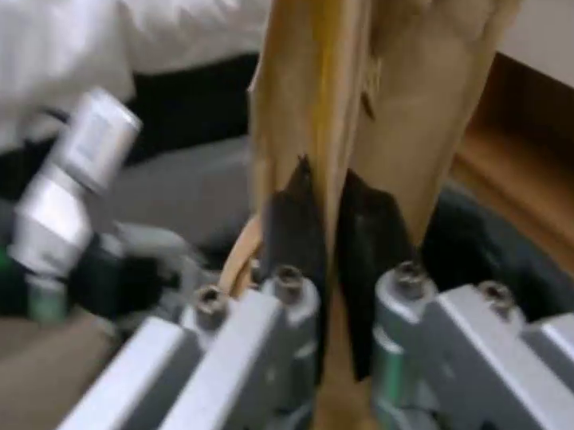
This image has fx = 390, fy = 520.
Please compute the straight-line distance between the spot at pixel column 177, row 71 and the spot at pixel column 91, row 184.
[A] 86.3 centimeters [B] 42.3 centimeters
B
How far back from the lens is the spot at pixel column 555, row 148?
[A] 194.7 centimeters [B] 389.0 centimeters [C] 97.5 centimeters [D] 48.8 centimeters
C
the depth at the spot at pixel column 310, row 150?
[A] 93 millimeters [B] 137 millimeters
B
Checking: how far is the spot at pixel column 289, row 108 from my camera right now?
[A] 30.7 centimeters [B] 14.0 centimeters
B
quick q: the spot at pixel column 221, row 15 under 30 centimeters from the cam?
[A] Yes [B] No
B
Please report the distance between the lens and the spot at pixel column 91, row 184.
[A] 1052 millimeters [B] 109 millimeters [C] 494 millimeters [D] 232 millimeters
D
